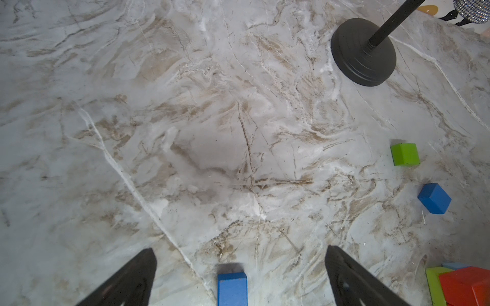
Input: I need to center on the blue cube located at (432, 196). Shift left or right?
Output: Right!
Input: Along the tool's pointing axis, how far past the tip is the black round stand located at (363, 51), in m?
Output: 0.253 metres.
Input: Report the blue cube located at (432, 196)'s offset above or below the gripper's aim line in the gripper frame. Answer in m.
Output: For the arm to point straight at the blue cube located at (432, 196), its up/down shift in the end effector's frame is 0.064 metres down.
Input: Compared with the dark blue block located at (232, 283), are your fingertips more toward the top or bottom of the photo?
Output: The fingertips are closer to the top edge than the dark blue block located at (232, 283).
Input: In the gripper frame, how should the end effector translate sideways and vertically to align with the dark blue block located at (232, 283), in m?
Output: The gripper should go 0.008 metres left and 0.092 metres down.
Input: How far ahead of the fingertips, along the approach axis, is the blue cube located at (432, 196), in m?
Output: 0.133 metres from the fingertips.
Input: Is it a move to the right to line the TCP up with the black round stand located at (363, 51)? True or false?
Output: true
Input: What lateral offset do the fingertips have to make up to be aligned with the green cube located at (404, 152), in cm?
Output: 23.9 centimetres right or so.
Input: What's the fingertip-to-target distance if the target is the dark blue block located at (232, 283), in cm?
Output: About 10.2 centimetres.
